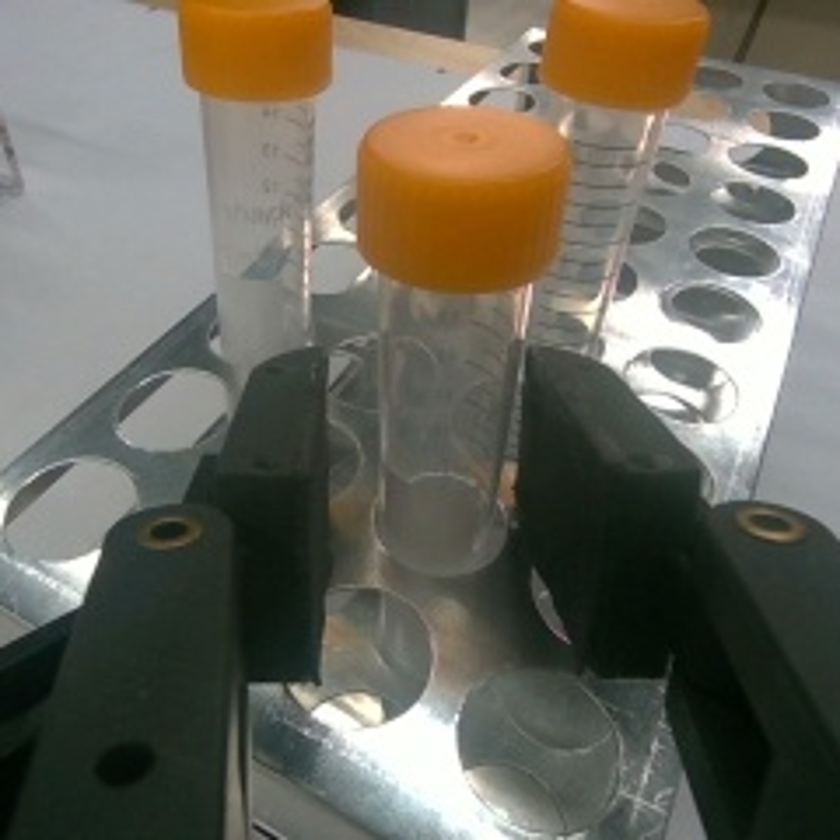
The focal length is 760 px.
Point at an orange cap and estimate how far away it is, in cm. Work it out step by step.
Pixel: (621, 54)
Edge pixels: (544, 56), (698, 56)
Size in the image = 698 - 544 = 154 px
Actual size: about 2.0 cm
Depth = focal length * actual size / size in the image = 760 * 2.0 / 154 = 9.9 cm
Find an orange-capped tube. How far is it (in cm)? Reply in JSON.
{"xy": [460, 166], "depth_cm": 6.8}
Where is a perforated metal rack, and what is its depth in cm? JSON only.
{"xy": [449, 740], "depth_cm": 8.8}
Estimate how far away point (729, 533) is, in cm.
7.0
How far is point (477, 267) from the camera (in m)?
0.070
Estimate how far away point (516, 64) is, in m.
0.233
